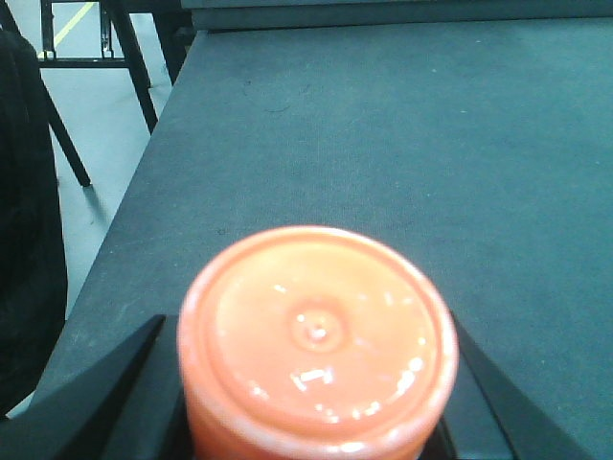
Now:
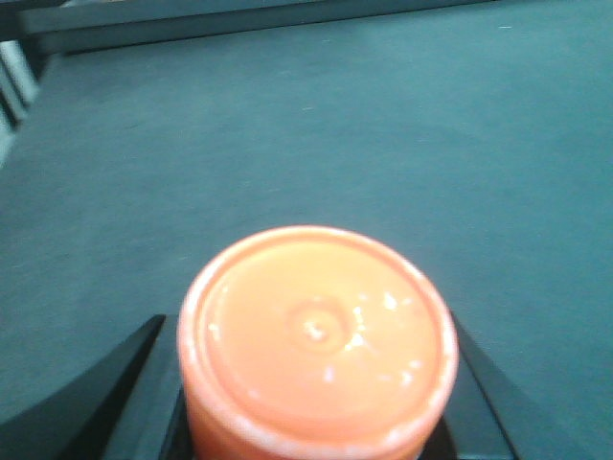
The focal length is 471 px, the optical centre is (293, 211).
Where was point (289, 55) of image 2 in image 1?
[439, 53]
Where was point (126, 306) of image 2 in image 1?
hidden
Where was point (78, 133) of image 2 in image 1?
[227, 111]
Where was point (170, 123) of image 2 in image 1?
[317, 111]
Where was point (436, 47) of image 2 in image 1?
[604, 60]
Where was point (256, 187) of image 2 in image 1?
[409, 188]
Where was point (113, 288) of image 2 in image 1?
hidden
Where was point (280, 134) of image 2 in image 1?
[432, 136]
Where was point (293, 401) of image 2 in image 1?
moved
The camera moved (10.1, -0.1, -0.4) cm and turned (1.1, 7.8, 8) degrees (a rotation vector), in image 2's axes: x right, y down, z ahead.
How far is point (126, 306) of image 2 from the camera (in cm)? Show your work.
Match in image 1: hidden, so can't triangulate
Estimated depth ~ 45.9 cm
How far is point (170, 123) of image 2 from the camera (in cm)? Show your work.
Match in image 1: (317, 111)
Lens distortion: small
With the camera's turn undone = (317, 111) rotated by (-1.1, -7.8, -8) degrees = (239, 122)
Shift in x = 239 - 170 = 69 px
Pixels from centre = 239 - 293 = -54 px
Depth = (focal length * move right - pixels from centre * move ahead) / shift = (471 * 10.1 - (-54) * (-0.4)) / 69 = (4757.1 - 21.6) / 69 = 4735.5 / 69 = 68.6 cm
